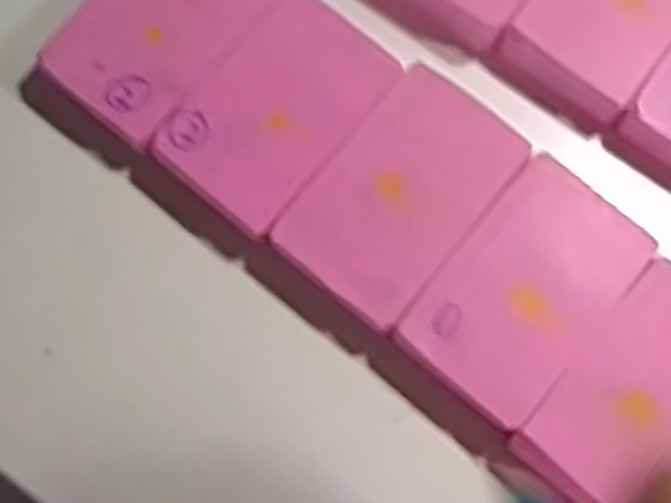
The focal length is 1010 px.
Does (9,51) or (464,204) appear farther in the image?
(9,51)

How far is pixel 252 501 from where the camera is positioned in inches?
11.49

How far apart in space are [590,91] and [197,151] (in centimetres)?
11.9

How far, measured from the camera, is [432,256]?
286 millimetres

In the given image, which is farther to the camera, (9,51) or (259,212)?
(9,51)

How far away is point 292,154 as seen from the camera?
0.962ft

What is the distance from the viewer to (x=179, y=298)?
30.3 cm

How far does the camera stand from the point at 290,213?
0.29 m

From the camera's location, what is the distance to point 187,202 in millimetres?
306

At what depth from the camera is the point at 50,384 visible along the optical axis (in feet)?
0.98

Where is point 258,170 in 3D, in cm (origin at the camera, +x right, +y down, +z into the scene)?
(-2.2, -2.3, 29.2)

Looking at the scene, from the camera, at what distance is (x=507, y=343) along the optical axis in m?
0.28

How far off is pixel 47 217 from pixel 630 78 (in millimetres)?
180

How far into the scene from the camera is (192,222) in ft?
1.00

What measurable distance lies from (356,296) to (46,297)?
0.306ft

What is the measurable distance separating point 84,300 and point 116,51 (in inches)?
2.91

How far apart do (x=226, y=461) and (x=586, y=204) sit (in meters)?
0.13

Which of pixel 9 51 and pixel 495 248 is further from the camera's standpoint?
pixel 9 51

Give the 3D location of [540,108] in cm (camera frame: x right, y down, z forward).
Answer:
(6.4, -4.5, 31.3)

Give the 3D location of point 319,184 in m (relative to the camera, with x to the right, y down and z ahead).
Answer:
(-0.005, -0.019, 0.292)

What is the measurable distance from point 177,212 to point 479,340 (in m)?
0.10
